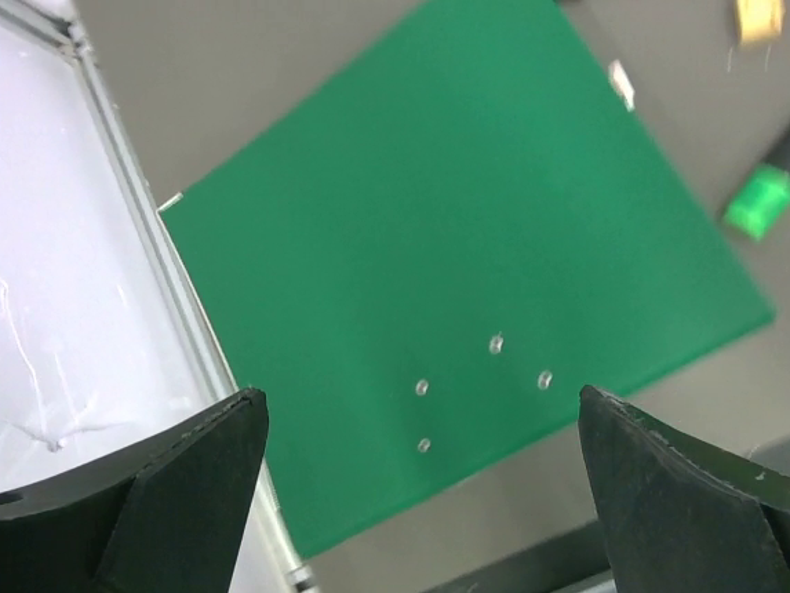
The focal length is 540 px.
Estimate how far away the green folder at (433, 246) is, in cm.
35.0
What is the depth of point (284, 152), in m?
0.39
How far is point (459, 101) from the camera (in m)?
0.34
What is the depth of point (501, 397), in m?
0.31
